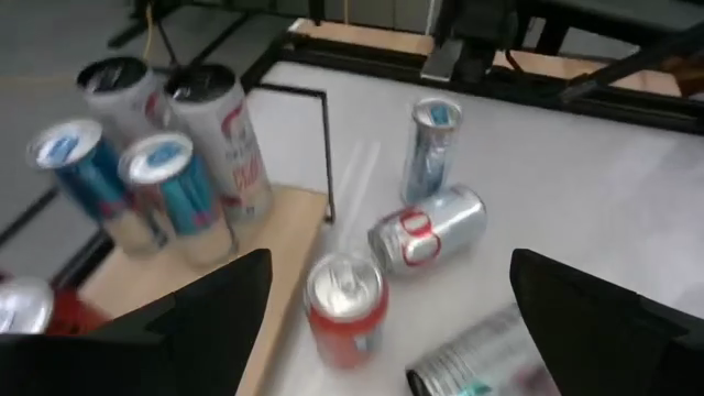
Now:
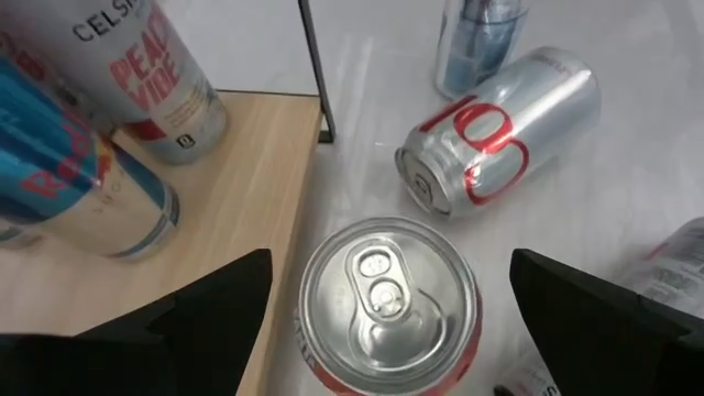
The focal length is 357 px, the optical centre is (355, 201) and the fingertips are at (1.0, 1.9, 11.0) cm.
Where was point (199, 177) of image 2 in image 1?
[251, 231]
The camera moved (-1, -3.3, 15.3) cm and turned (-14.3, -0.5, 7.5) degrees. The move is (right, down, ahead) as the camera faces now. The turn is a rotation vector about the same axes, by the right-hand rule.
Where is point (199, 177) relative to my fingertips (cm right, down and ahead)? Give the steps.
In image 1: (251, 231)
Lens distortion: small
With the camera's turn undone = (251, 231) rotated by (14.3, 0.5, -7.5) degrees = (253, 155)
Disparity in x = 253 - 199 = 54 px
Pixels from centre = 253 - 355 = -102 px
Depth = (focal length × move right - pixels from centre × move ahead) / disparity = (357 × (-1) - (-102) × 15.3) / 54 = (-357 - (-1560.6)) / 54 = 1203.6 / 54 = 22.3 cm
Right of the camera = (x - centre x) × depth / focal length = (199 - 355) × 22.3 / 357 = -9.7 cm
Down from the camera = (y - centre y) × depth / focal length = (177 - 201) × 22.3 / 357 = -1.5 cm
Offset = (right, down, depth) - fingertips = (-9.7, -1.5, 22.3) - (1.0, 1.9, 11.0) = (-10.7, -3.4, 11.3) cm
Is that point where the fingertips would close? no
